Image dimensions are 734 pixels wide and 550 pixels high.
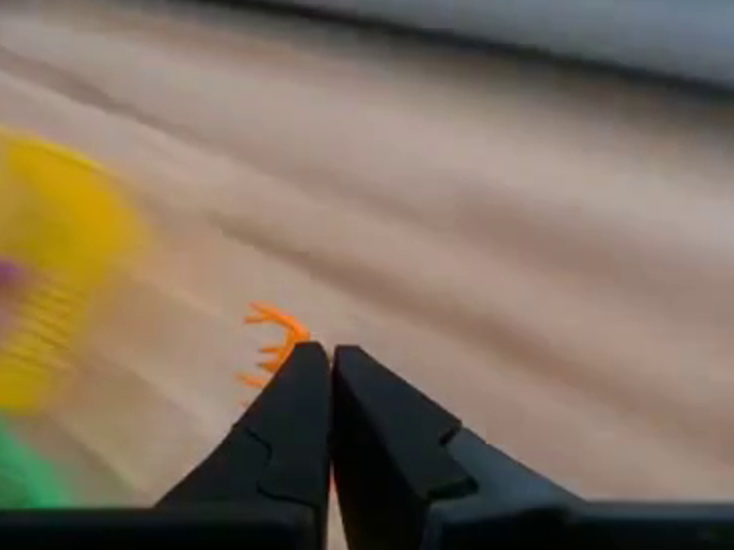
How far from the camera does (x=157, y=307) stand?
1.118 feet

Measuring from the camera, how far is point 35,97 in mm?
458

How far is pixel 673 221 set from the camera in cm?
28.1

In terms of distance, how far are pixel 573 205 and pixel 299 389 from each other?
0.783ft

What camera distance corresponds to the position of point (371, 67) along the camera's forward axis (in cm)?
36.8

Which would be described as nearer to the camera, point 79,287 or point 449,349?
point 449,349

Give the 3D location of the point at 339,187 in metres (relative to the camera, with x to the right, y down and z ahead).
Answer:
(-0.015, -0.046, 0.339)

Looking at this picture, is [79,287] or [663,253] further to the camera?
[79,287]

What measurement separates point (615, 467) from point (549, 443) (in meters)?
0.02

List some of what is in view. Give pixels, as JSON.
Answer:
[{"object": "small orange trinket", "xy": [293, 331]}]

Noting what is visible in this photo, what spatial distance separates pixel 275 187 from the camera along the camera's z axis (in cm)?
35.2

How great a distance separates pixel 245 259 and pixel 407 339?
0.328 ft

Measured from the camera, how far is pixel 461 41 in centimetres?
34.4

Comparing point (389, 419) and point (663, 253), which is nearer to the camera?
point (389, 419)

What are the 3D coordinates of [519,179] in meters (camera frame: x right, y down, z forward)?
(0.069, -0.045, 0.310)

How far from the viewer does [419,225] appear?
31.5 cm

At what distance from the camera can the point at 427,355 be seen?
287 millimetres

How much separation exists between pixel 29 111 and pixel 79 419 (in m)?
0.26
